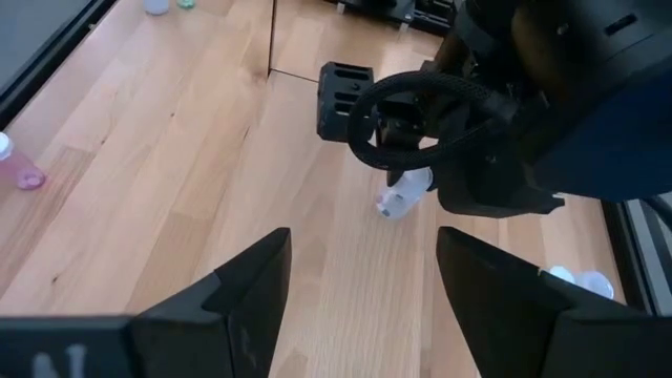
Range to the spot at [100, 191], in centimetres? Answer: The distance between the lens and the spot at [100, 191] is 33.4 cm.
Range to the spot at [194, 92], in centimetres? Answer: The distance between the lens and the spot at [194, 92] is 41.4 cm.
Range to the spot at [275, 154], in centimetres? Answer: The distance between the lens and the spot at [275, 154] is 34.4 cm.
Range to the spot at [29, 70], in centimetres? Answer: The distance between the lens and the spot at [29, 70] is 38.1 cm.
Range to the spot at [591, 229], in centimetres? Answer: The distance between the lens and the spot at [591, 229] is 44.0 cm.
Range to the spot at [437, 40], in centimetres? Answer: The distance between the lens and the spot at [437, 40] is 56.8 cm.
